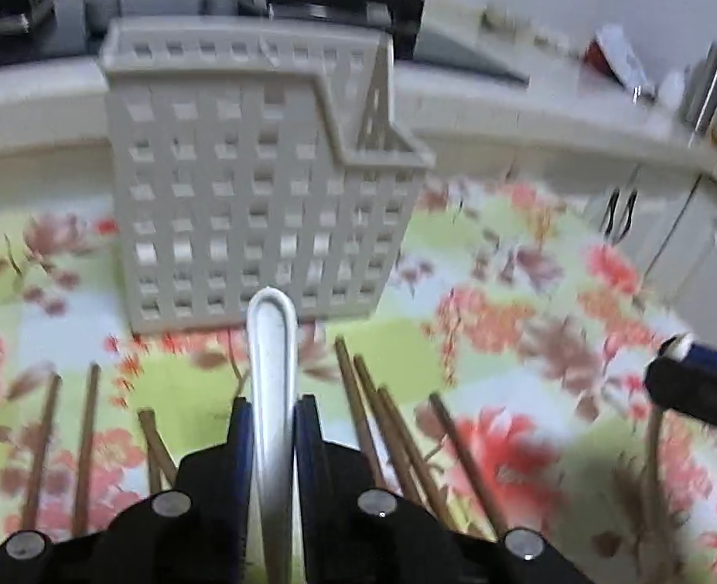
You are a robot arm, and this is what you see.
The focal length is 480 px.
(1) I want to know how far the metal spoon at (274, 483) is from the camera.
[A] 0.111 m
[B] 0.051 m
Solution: A
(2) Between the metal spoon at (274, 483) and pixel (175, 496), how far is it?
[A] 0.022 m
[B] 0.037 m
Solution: B
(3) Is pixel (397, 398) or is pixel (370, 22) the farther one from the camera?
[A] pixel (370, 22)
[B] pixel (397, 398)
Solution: A
